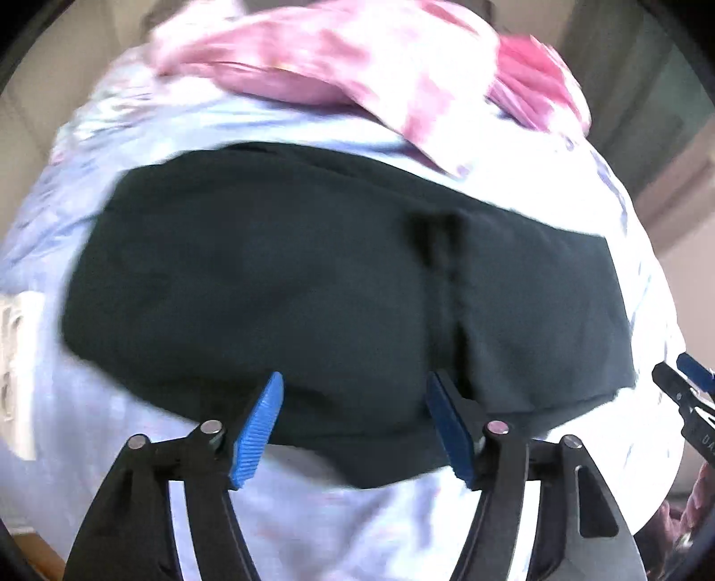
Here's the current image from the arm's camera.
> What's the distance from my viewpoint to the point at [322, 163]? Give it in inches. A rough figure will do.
About 9 in.
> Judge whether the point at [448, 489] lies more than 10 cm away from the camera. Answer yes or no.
Yes.
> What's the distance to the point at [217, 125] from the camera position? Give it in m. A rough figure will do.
About 0.27 m.
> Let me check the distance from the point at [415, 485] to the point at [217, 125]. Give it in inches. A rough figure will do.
About 18 in.
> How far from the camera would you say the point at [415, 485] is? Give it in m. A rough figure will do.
About 0.18 m.
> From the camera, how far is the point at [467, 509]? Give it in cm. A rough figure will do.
About 17 cm.
